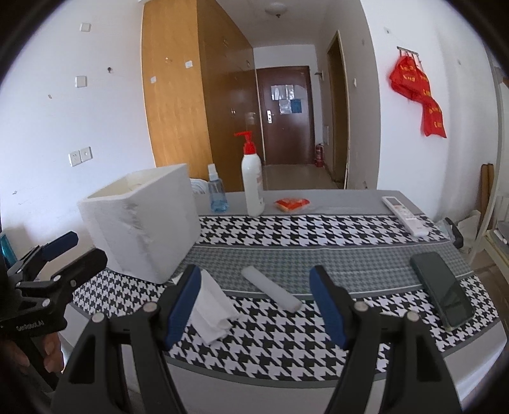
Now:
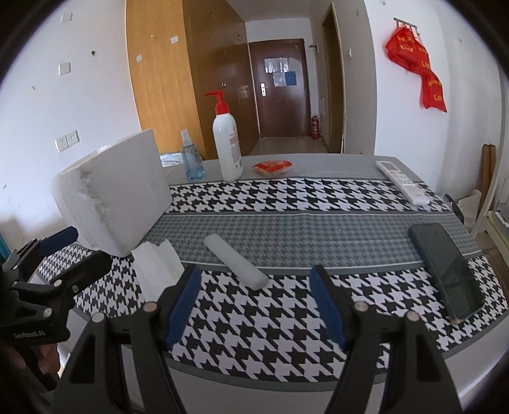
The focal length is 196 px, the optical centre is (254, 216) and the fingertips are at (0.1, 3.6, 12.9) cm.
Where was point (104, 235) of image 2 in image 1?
[143, 263]
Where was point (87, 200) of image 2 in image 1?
[131, 229]
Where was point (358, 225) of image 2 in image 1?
[369, 257]
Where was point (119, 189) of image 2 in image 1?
[160, 221]
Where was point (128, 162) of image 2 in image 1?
[167, 196]
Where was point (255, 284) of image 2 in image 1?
[291, 308]
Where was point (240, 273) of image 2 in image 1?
[278, 300]
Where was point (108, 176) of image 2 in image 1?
[151, 208]
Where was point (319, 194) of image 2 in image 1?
[335, 230]
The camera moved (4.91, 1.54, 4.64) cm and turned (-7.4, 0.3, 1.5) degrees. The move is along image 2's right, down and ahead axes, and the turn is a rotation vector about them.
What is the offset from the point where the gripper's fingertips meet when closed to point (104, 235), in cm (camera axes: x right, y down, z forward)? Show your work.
Same point in image 1: (143, 263)
Lens distortion: too large to triangulate
Depth ≈ 22.9 cm
Right of the camera ≈ -22.6 cm
Down from the camera ≈ 2.8 cm
From the fingertips = (right, down, depth) - fingertips = (-22.6, 2.8, 22.9) - (0.1, 3.6, 12.9) = (-22.7, -0.8, 10.0) cm
Between the fingers? no
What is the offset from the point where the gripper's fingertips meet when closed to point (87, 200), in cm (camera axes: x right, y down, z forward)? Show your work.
Same point in image 1: (131, 229)
Lens distortion: too large to triangulate
Depth ≈ 19.2 cm
Right of the camera ≈ -22.7 cm
Down from the camera ≈ -2.3 cm
From the fingertips = (right, down, depth) - fingertips = (-22.7, -2.3, 19.2) - (0.1, 3.6, 12.9) = (-22.8, -5.9, 6.3) cm
Between the fingers? no
